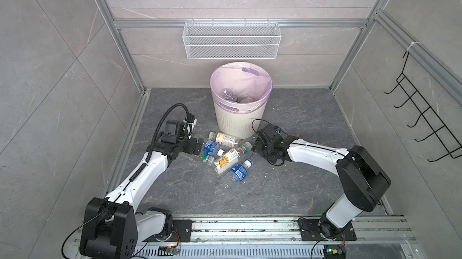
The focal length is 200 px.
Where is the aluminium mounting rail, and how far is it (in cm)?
(385, 231), 76.6 cm
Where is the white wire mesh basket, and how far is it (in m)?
(251, 43), 0.898 m
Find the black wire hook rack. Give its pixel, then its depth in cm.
(404, 81), 77.3 cm
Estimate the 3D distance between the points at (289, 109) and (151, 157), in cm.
80.9
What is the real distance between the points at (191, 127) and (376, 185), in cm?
57.4
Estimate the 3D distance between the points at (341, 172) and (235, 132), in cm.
53.0
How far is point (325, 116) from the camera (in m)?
1.103
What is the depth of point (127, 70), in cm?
110.6
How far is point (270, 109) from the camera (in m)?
1.130
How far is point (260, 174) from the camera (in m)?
0.895
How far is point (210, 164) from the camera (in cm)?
88.4
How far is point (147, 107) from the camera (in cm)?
113.9
